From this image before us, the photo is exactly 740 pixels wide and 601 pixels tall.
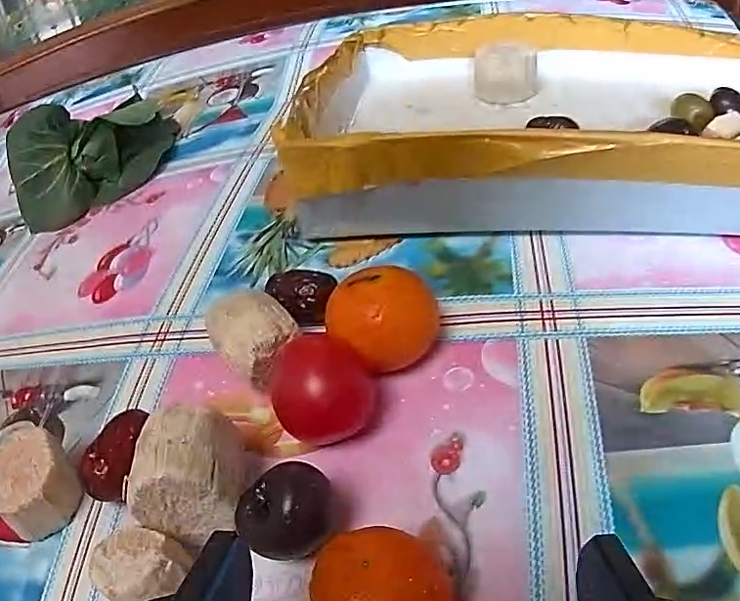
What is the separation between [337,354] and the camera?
16.5 cm

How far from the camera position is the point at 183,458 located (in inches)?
5.43

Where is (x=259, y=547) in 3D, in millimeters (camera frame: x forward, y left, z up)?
(138, 28, -60)

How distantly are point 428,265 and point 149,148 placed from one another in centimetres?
22.6

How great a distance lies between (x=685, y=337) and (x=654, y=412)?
1.38 inches

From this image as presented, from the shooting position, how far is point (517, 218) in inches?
8.85

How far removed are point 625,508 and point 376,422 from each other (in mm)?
76

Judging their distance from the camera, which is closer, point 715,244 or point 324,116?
point 715,244

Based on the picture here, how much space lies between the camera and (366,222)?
23.8cm

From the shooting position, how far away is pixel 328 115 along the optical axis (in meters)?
0.294

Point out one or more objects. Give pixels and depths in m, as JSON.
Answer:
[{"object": "tomato", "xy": [322, 387], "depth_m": 0.161}, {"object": "dark plum", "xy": [284, 509], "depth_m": 0.135}, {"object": "gold-lined box", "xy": [616, 167], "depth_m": 0.197}, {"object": "table", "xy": [666, 316], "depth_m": 0.187}]

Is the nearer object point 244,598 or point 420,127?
point 244,598

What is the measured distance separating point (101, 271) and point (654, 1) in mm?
434

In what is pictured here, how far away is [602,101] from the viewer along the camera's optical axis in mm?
314

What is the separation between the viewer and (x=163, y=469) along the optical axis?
13.6 cm

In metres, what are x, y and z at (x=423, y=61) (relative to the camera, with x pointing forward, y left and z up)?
(0.358, -0.032, 0.152)

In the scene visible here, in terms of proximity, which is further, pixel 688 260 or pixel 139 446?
pixel 688 260

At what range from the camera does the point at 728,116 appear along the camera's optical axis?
234 mm
